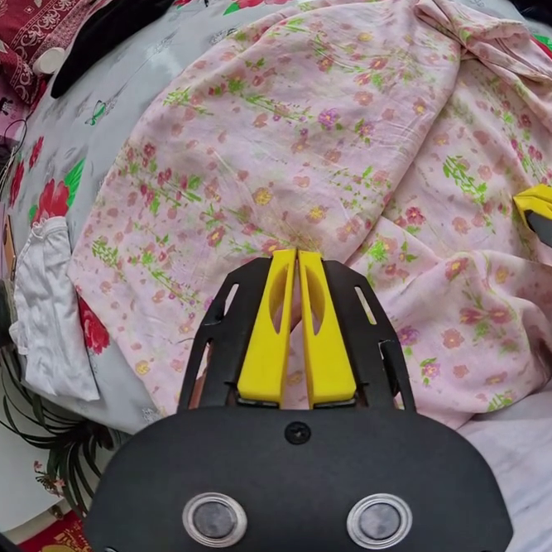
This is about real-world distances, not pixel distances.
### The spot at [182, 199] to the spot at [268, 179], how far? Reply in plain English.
Around 3.6 inches, point to point.

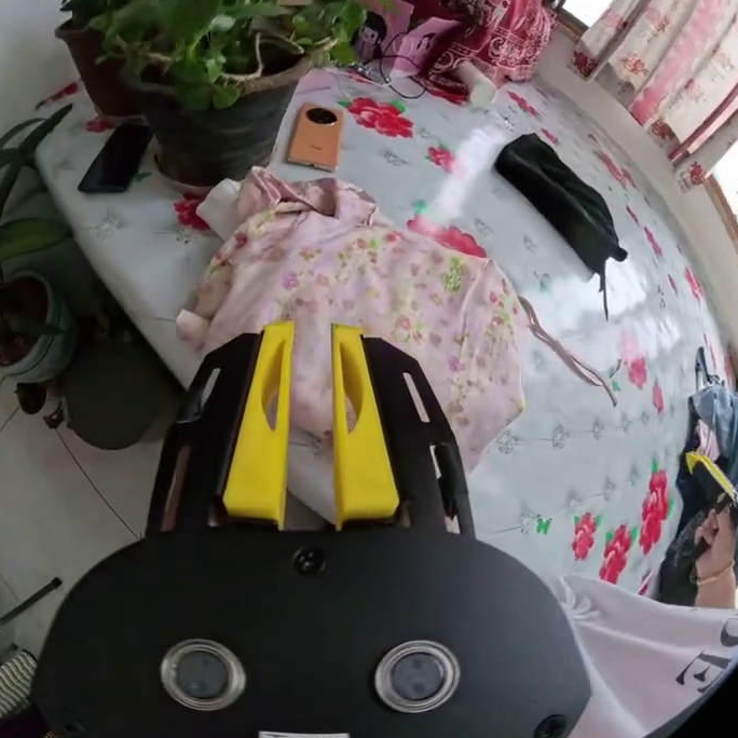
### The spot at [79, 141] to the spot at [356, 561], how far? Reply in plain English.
Around 29.1 inches, point to point.

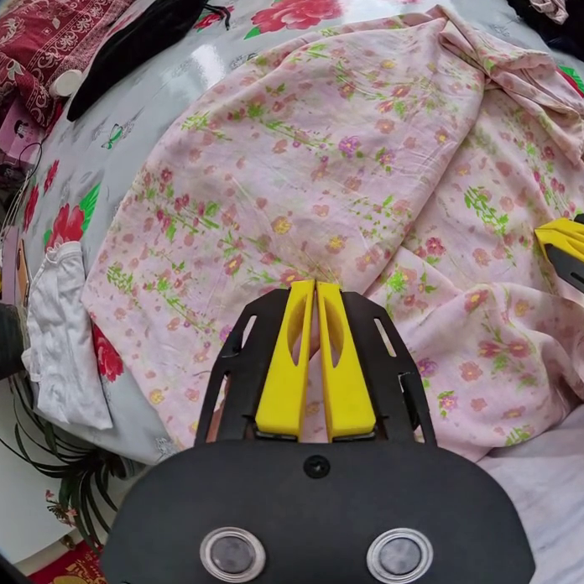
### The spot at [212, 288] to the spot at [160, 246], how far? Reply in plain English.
Around 3.3 inches, point to point.

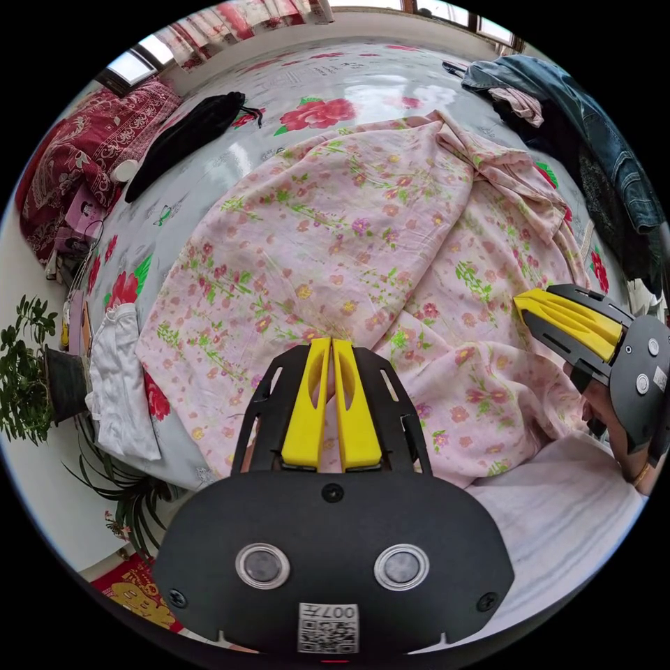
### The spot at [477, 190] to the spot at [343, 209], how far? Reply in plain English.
Around 7.2 inches, point to point.

